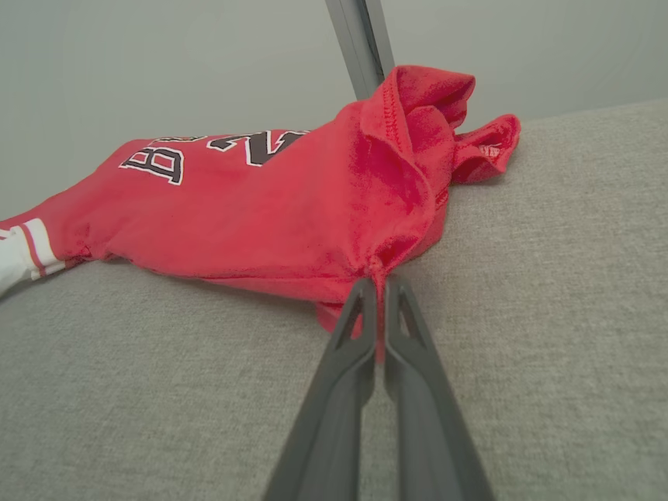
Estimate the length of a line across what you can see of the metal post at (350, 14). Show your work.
Real size ≈ 6.8 cm
Edge pixels: (331, 21), (381, 5)
Size in pixels = √((381 − 331)² + (21 − 5)²) = 52 px
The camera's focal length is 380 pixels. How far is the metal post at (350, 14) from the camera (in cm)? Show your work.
Distance = focal length × real size / size in pixels = 380 × 6.8 / 52 = 49.7 cm
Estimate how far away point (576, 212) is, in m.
0.161
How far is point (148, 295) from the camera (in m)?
0.203
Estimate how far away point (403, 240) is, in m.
0.127
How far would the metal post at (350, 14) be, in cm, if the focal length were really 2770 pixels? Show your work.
Distance = focal length × real size / size in pixels = 2770 × 6.8 / 52 = 362.2 cm
